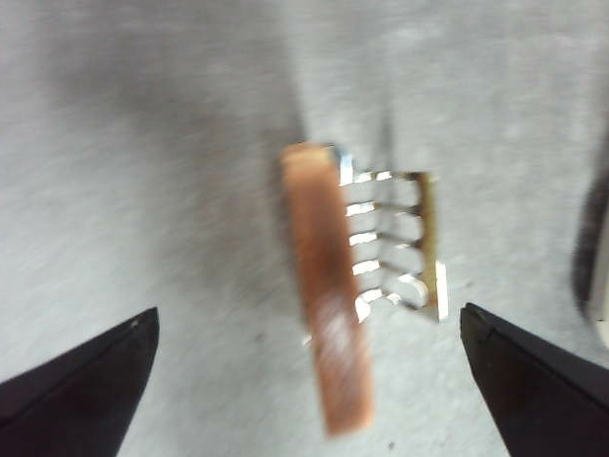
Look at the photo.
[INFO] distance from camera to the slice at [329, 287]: 6.0 in
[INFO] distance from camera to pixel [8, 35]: 9.2 in
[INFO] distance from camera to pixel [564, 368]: 3.6 in
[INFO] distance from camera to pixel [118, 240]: 10.1 in
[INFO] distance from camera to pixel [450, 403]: 12.5 in
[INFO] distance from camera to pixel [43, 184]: 9.7 in
